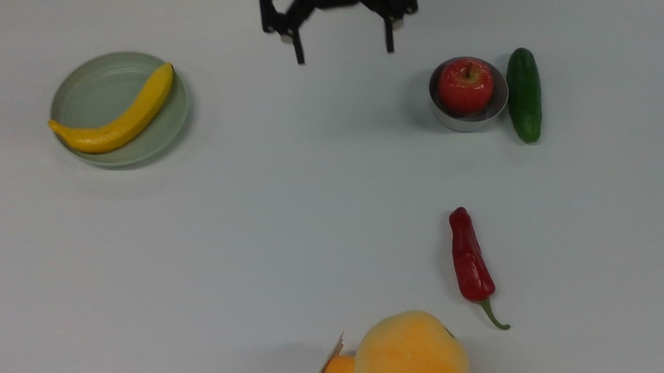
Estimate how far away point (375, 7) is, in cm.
60.5
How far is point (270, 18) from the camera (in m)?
0.610
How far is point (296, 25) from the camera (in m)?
0.618
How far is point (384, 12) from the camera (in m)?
0.616
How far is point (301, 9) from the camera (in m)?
0.599
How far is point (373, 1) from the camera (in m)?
0.599
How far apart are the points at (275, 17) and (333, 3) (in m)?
0.060
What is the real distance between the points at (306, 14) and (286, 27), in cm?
2.7
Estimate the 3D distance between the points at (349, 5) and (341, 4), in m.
0.009
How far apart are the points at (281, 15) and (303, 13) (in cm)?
3.3
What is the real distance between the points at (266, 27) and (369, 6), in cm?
10.1
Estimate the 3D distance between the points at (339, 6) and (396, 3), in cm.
5.7
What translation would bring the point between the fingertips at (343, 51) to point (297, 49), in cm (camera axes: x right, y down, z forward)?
-4.6, 0.3, -2.1
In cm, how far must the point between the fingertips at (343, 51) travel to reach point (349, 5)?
6.1
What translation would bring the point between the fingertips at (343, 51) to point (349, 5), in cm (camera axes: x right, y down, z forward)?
0.8, -3.3, -5.2
